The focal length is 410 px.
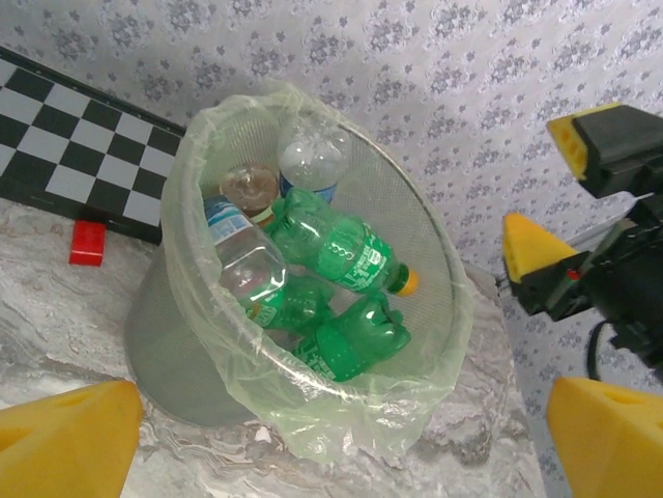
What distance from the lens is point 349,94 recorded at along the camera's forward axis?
62.2 centimetres

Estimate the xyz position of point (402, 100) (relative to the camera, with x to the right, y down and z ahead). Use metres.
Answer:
(0.102, -0.231, 0.629)

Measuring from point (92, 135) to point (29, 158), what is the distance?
79 mm

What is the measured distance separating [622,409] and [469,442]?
0.71 m

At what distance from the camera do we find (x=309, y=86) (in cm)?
61.0

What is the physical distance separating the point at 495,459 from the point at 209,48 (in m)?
0.81

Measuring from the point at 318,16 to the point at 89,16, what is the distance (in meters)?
0.30

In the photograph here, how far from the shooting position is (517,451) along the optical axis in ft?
2.47

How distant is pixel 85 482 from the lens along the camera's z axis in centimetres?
7.5

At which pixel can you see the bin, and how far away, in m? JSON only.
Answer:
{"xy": [420, 224], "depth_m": 0.421}

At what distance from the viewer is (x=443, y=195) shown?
0.81 m

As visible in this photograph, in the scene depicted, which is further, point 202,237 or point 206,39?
point 206,39

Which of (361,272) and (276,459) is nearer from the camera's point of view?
(361,272)

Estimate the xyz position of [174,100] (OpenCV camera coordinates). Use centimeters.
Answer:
(-25.2, -23.2, 62.7)

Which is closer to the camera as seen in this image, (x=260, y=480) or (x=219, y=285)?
(x=219, y=285)

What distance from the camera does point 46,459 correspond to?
0.07m

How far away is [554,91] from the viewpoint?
61.6 cm

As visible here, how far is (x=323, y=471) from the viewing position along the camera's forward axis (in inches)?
20.30
